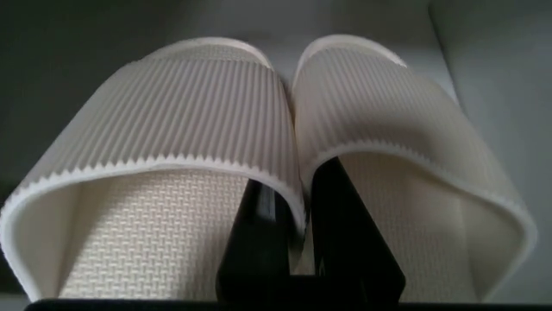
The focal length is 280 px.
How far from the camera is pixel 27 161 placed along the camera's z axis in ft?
0.616

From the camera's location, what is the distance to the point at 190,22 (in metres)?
0.224

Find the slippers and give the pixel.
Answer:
(198, 112)
